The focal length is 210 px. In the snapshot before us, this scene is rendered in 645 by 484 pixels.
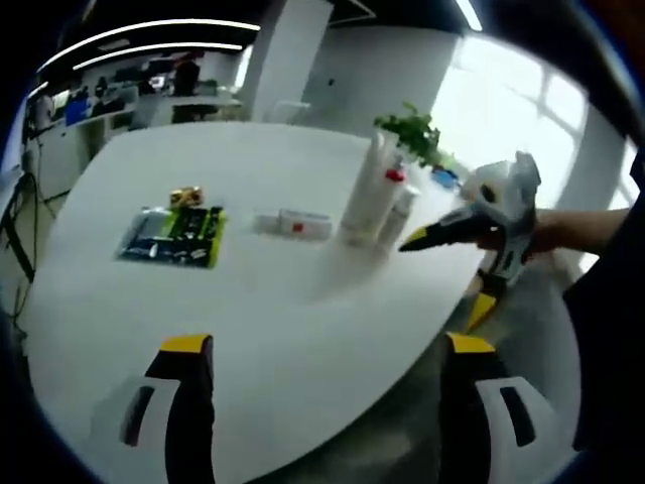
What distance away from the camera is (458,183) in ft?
4.284

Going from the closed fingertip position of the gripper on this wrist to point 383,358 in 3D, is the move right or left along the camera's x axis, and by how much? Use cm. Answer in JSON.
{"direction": "right", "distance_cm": 6.5}

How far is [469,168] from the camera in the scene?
1.954 meters

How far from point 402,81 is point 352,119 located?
0.996 metres

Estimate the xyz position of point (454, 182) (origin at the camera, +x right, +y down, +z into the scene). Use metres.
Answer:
(0.772, -0.362, 1.111)

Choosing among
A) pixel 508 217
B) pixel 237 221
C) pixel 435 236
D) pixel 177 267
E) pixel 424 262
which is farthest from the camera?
pixel 424 262

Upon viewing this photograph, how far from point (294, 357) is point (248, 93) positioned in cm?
316.4

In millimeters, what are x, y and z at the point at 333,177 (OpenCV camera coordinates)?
(16, -179, 588)

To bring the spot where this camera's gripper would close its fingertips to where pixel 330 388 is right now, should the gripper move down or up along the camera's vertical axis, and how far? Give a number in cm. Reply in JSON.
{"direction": "down", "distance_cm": 8.9}

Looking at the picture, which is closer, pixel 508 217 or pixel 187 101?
pixel 508 217

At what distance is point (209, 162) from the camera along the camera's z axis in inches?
18.12

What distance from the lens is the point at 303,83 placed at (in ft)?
8.040

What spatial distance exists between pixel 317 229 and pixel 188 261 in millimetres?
199

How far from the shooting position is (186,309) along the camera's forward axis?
184 mm

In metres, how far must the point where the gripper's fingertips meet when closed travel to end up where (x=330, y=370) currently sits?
0.098

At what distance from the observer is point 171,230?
0.252 m

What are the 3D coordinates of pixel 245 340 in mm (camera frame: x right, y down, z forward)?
(-81, 97, 184)

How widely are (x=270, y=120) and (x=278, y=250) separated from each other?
3.734 ft

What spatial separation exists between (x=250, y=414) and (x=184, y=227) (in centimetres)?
26.1

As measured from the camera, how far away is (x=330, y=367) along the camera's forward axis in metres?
0.187

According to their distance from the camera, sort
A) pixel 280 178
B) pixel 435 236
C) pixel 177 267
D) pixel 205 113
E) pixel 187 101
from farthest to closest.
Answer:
1. pixel 205 113
2. pixel 187 101
3. pixel 280 178
4. pixel 435 236
5. pixel 177 267

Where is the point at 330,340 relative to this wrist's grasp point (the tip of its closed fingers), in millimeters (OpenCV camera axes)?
(5, 55, 88)

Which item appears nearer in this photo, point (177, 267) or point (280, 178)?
point (177, 267)

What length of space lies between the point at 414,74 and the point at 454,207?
236.8 centimetres

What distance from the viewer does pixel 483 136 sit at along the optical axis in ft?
5.577

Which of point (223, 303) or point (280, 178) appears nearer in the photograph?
point (223, 303)

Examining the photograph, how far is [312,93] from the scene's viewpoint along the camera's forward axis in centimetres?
315.5
